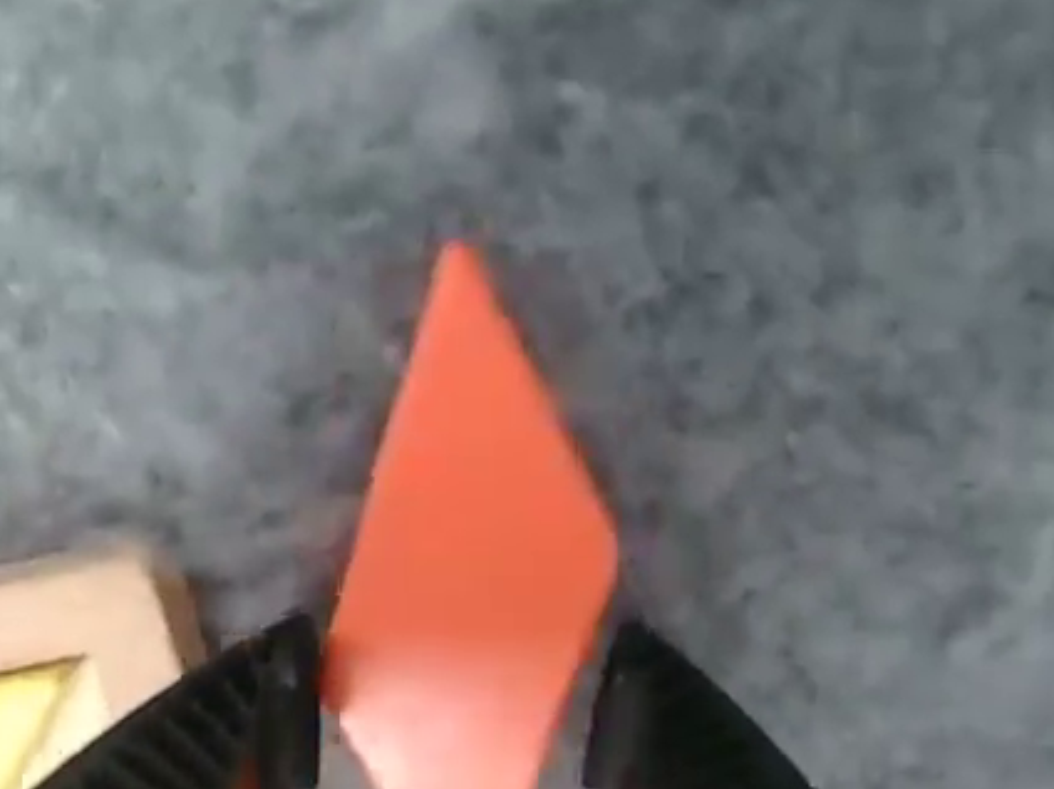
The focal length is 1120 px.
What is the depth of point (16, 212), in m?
0.115
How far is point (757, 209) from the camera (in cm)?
10.5
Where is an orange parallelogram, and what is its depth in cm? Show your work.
Pixel: (467, 564)
Opposite edges: (352, 551), (596, 628)
Apparent size = √((596 - 352)² + (628 - 551)²) = 256 px
Physical size ≈ 2.5 cm
Depth = focal length · physical size / apparent size = 1120 · 2.5 / 256 = 10.9 cm
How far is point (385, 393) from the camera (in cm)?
11.4
